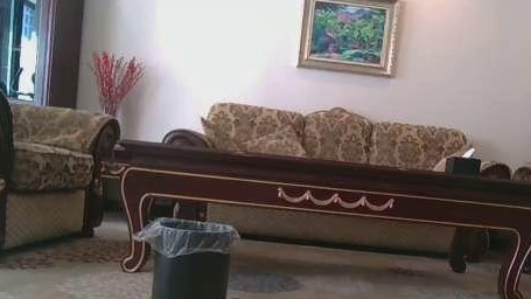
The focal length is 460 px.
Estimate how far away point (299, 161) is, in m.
1.710
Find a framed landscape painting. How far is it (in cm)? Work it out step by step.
Position in the image: (349, 29)
Endpoints: (303, 27), (396, 37)
Size in pixels = √((396 − 303)² + (37 − 27)²) = 94 px
Actual size ≈ 77.5 cm
Depth = focal length × actual size ÷ size in pixels = 460 × 77.5 ÷ 94 = 379.3 cm
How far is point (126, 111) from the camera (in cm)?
376.8
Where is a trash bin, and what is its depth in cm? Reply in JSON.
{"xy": [190, 250], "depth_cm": 122.1}
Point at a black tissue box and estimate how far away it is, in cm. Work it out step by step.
Position in the image: (458, 166)
Endpoints: (446, 165), (480, 165)
Size in pixels = 480 − 446 = 34 px
Actual size ≈ 14.5 cm
Depth = focal length × actual size ÷ size in pixels = 460 × 14.5 ÷ 34 = 196.2 cm
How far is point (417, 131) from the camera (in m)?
3.556
